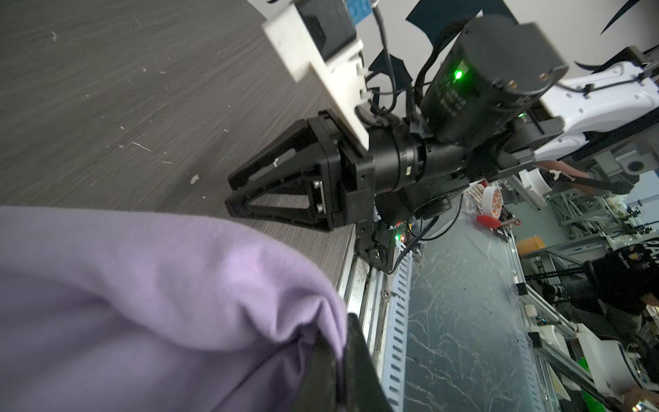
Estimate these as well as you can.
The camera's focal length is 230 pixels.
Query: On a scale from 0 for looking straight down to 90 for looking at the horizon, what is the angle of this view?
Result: Approximately 43°
